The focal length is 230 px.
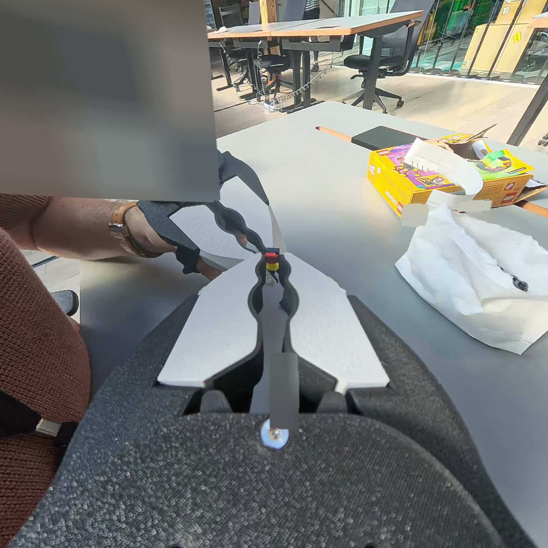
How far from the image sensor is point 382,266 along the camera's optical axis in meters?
0.28

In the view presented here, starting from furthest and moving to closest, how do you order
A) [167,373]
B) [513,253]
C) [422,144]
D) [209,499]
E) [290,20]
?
[290,20] > [422,144] > [513,253] > [167,373] > [209,499]

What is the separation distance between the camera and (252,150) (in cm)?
56.0

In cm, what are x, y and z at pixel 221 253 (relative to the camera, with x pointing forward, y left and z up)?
(15.5, 3.6, 1.4)

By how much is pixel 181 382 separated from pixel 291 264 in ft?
0.23

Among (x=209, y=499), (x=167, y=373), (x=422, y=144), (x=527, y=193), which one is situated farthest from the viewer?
(x=527, y=193)

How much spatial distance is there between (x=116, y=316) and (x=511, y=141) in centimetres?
228.8

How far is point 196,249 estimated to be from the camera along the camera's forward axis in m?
0.16

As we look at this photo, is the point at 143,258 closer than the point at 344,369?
No

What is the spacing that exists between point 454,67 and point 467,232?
488.4cm

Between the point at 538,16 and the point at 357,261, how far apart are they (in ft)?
5.57

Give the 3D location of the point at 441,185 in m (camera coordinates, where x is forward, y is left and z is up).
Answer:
(0.298, -0.217, 0.115)

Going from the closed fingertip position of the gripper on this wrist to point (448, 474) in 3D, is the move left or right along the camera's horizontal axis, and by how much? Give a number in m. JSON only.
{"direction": "right", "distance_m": 0.034}

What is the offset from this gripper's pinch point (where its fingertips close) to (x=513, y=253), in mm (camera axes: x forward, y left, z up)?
(50, -202, 7)

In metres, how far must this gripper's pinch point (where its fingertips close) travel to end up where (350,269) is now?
0.18

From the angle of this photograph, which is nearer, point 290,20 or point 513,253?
point 513,253

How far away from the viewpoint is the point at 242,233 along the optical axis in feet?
0.62

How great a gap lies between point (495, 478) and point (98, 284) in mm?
455

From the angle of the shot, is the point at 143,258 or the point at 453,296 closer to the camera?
the point at 453,296

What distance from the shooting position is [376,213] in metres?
0.35

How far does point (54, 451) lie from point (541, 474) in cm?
34.2

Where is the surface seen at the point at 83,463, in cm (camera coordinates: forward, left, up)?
(4.8, 3.9, -3.9)

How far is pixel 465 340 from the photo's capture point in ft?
0.71

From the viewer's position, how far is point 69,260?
1.57 meters

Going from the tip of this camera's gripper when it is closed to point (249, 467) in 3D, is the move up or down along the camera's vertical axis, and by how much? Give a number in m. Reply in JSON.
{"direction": "down", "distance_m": 0.047}

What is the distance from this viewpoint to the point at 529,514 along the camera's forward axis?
145 millimetres

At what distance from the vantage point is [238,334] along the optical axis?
76 mm
